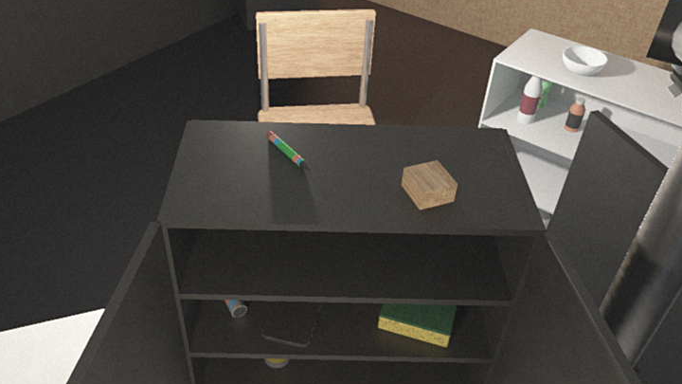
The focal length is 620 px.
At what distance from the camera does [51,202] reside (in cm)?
259.3

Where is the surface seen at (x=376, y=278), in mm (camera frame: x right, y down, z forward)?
(51, 125, 897)

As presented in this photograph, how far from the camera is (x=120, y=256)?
237.9cm

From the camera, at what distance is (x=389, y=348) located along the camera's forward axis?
0.97 m

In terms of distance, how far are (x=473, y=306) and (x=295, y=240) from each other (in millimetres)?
329

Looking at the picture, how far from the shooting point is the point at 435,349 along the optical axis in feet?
3.20

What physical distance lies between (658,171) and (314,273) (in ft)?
2.33

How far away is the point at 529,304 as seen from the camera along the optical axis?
83.9cm

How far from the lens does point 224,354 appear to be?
948 millimetres

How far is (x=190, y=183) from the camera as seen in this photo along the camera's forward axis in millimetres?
825

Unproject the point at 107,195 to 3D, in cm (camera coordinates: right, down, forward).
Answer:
(-101.0, 1.7, 264.3)

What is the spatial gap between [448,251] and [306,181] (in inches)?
10.13

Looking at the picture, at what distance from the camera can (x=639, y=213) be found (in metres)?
1.24

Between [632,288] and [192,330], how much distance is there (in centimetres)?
63.5

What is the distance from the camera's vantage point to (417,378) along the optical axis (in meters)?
1.09

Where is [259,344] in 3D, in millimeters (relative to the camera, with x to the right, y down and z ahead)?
(-128, 238, 963)
